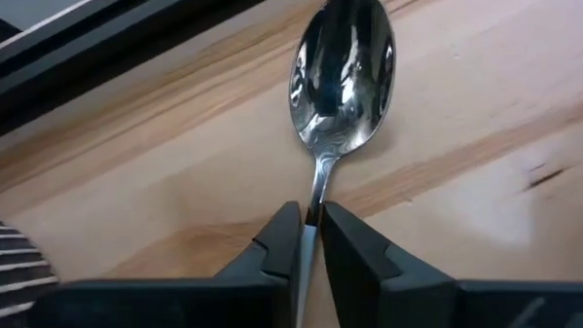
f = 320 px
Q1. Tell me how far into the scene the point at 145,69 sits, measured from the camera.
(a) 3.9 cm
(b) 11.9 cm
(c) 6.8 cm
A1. b

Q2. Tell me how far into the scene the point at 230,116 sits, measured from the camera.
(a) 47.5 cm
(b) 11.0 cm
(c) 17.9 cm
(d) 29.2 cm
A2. b

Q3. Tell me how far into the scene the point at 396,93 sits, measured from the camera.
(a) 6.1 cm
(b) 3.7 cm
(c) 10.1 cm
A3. c

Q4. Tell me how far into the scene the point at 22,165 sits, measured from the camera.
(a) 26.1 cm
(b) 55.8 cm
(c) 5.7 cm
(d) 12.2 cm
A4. d

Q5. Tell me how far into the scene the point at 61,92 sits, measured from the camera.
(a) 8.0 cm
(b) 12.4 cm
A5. b

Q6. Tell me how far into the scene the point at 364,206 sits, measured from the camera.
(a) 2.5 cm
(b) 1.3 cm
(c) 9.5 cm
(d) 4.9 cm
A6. c

